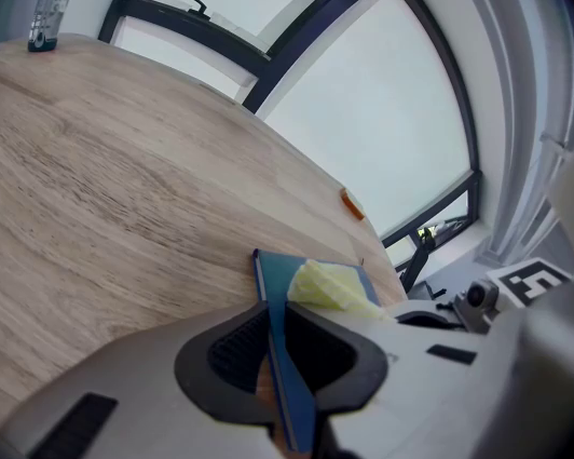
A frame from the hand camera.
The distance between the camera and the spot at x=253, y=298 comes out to 112 millimetres.
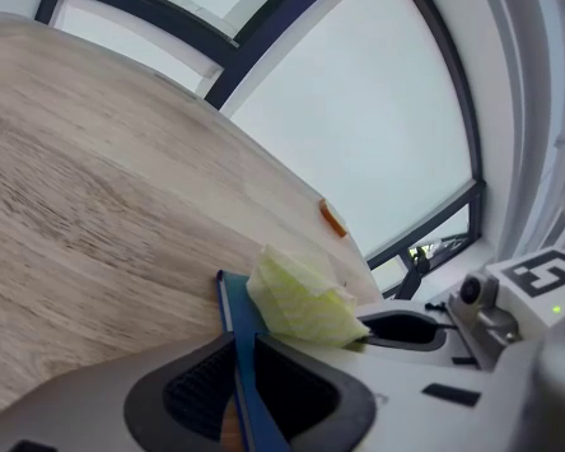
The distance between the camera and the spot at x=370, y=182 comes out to 1167 millimetres.
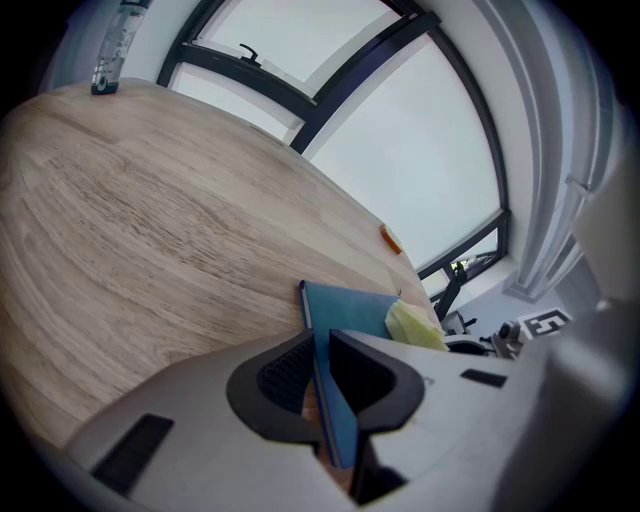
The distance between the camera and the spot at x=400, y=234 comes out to 1164 millimetres.
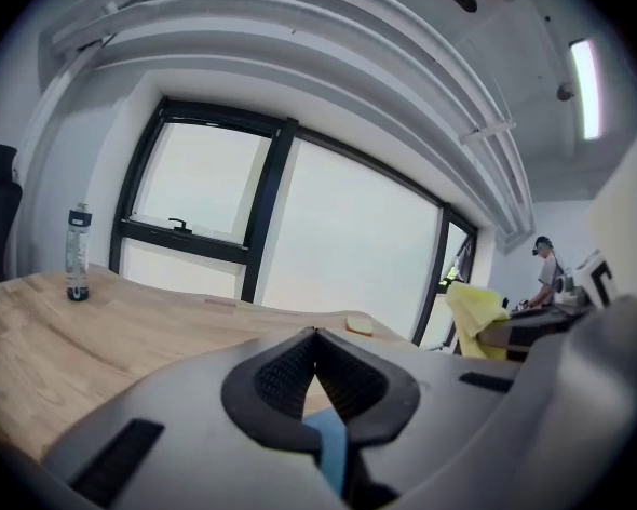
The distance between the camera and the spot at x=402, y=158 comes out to 1006 millimetres.
